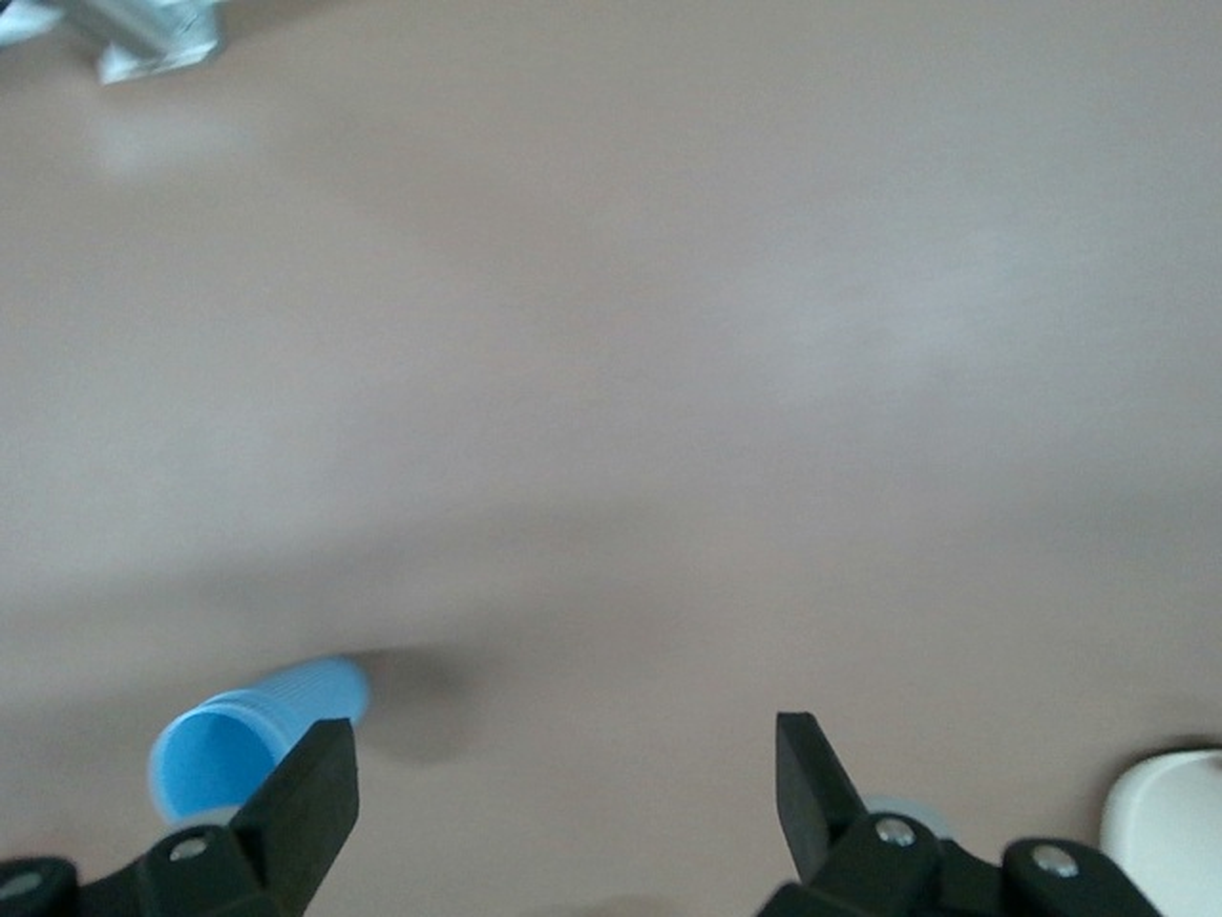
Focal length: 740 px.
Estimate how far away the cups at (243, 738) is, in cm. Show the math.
True size ≈ 14.5 cm
Edge pixels: (153, 799), (355, 664)
Apparent size = √((355 - 153)² + (799 - 664)²) = 243 px
Distance = focal length × true size / apparent size = 740 × 14.5 / 243 = 44.2 cm
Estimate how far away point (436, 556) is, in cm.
52.2
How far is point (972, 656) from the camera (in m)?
0.489
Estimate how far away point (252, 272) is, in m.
0.520
